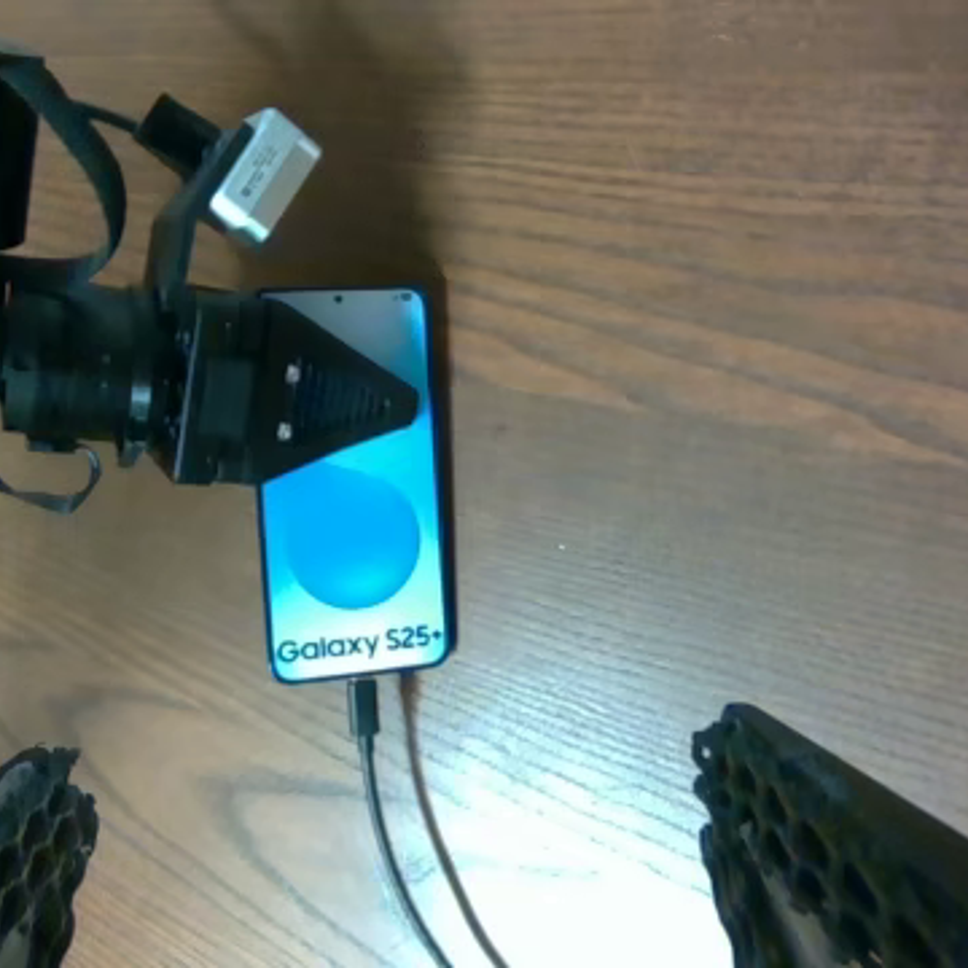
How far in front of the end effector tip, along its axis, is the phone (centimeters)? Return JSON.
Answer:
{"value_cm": 25.2}
